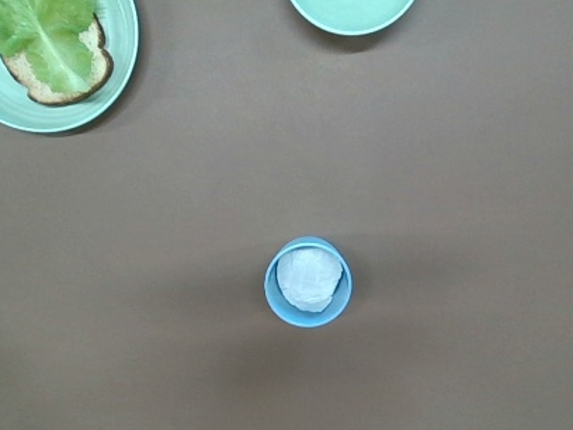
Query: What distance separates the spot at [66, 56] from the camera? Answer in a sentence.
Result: The spot at [66, 56] appears at a camera distance of 53 cm.
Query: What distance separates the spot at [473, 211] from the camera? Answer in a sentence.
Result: The spot at [473, 211] appears at a camera distance of 57 cm.
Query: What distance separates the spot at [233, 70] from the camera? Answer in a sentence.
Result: The spot at [233, 70] appears at a camera distance of 57 cm.
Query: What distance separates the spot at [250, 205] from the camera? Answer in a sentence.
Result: The spot at [250, 205] appears at a camera distance of 58 cm.
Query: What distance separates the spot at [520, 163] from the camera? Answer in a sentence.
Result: The spot at [520, 163] appears at a camera distance of 57 cm.
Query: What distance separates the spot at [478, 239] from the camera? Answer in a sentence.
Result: The spot at [478, 239] appears at a camera distance of 58 cm.
